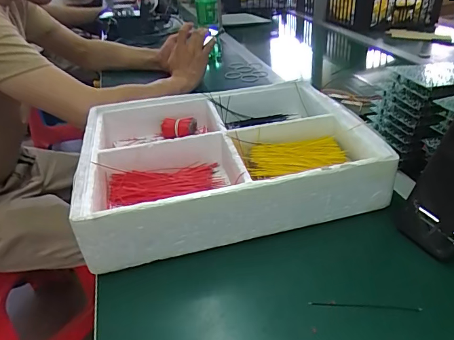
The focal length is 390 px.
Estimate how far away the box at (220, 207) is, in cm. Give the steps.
Opposite edges: (69, 217), (387, 143)
Physical span ≈ 48.7 cm
Span in pixels = √((387 − 69)² + (217 − 143)²) = 326 px
Distance from the camera = focal length × physical span / span in pixels = 390 × 48.7 / 326 = 58.3 cm
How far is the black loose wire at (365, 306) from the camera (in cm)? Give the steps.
Opposite edges: (308, 303), (422, 309)
Physical span ≈ 11.2 cm
Span in pixels = √((422 − 308)² + (309 − 303)²) = 114 px
Distance from the camera = focal length × physical span / span in pixels = 390 × 11.2 / 114 = 38.3 cm
